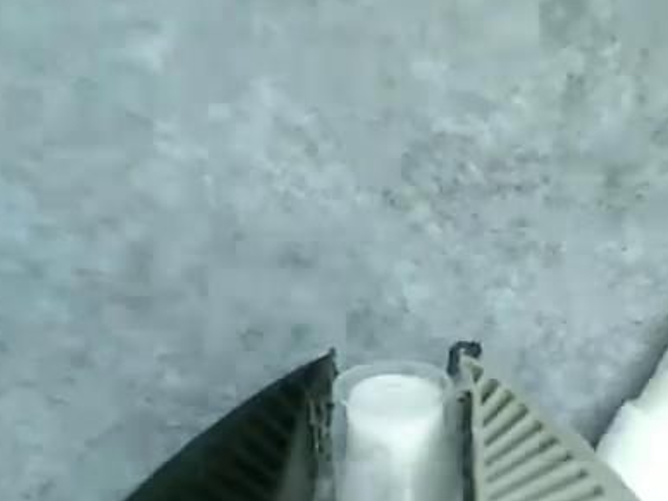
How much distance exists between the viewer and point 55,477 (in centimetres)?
14.8

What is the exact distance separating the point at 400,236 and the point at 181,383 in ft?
0.157

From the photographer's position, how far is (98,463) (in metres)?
0.147

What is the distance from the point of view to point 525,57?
123mm

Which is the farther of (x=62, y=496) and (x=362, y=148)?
(x=62, y=496)

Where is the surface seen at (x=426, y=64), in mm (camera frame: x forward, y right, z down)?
(124, 15, -29)

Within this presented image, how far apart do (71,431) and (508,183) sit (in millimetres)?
91

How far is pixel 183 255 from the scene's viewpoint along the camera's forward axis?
0.443ft

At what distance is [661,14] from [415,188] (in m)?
0.047

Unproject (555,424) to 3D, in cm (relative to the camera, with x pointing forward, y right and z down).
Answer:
(11.1, 3.2, 2.5)

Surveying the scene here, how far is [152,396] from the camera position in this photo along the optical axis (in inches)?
5.62

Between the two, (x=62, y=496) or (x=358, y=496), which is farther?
(x=62, y=496)

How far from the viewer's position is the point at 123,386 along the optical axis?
0.142m

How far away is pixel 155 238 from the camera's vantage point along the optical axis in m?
0.134

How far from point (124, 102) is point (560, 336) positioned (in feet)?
0.275

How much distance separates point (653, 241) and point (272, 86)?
0.226 feet

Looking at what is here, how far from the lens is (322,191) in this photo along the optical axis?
0.130 metres

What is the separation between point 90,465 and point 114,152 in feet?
0.195

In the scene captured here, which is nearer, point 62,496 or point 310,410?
point 310,410

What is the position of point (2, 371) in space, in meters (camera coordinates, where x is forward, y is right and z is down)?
(0.142, -0.059, 0.022)

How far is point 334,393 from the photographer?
125mm
